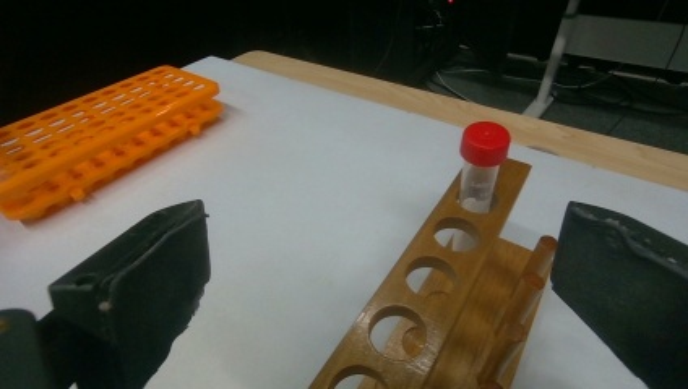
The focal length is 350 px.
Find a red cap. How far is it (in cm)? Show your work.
Location: (485, 140)
Edges: (461, 144), (508, 144)
Size in the image = 508 - 461 = 47 px
True size ≈ 1.9 cm
Distance from the camera = focal length * true size / size in the image = 350 * 1.9 / 47 = 14.1 cm
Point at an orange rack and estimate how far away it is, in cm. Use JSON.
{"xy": [81, 141], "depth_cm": 34.8}
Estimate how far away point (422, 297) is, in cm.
15.0
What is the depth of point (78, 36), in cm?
83.5
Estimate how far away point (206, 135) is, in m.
0.42
